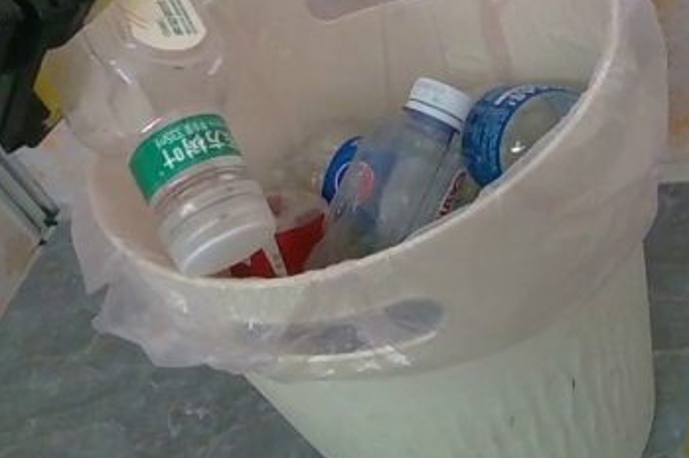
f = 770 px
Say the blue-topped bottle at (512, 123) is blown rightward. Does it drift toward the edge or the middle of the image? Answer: The edge.
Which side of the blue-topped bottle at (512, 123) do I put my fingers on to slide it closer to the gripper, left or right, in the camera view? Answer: Right.
